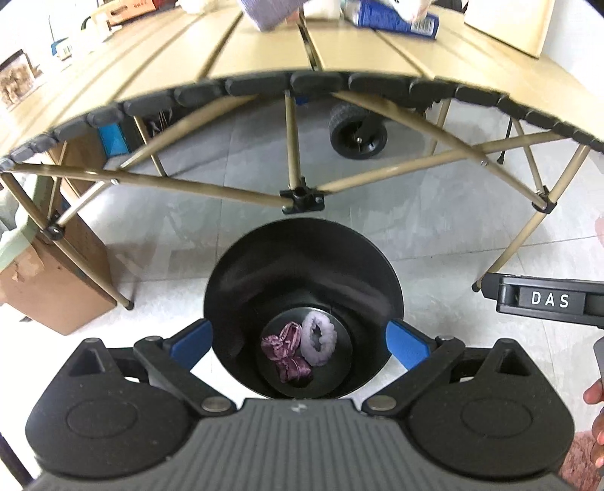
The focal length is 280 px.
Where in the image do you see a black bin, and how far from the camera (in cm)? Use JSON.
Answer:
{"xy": [241, 286], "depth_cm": 39.1}

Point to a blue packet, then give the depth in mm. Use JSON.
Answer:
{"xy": [396, 19], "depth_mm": 167}

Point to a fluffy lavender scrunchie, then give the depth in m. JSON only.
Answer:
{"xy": [320, 335], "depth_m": 0.501}

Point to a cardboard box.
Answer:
(49,295)

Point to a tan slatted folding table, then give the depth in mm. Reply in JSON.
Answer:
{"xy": [264, 56], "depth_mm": 134}

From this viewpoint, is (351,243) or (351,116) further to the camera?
(351,116)

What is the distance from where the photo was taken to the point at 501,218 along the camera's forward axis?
69.5 centimetres

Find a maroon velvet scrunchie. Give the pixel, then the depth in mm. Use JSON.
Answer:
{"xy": [286, 351], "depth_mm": 495}

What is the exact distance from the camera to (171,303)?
58.8 centimetres

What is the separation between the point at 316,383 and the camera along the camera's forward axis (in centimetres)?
48.1

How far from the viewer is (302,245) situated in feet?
1.284

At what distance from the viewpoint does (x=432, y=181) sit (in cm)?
76.9

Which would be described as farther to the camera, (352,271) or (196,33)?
(352,271)

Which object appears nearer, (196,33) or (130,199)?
(196,33)

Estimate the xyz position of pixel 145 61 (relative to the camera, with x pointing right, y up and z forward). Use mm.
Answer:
(-123, 151, 161)

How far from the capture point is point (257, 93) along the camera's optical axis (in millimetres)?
126

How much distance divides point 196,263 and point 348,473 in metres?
0.656

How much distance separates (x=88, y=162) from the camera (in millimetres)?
767

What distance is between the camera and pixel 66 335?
1.733ft

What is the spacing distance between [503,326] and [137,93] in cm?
75.6

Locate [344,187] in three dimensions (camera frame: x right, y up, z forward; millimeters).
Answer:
(49, 74, 311)

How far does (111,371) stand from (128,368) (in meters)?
0.016

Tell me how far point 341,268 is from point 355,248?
59 mm
